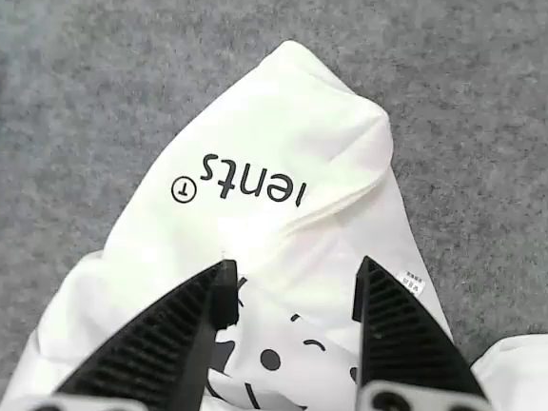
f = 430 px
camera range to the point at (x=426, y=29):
21.5 centimetres
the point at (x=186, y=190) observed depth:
19.6 centimetres
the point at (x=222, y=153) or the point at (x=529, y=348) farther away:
The point at (x=529, y=348)
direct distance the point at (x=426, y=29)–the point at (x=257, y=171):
11.0 centimetres
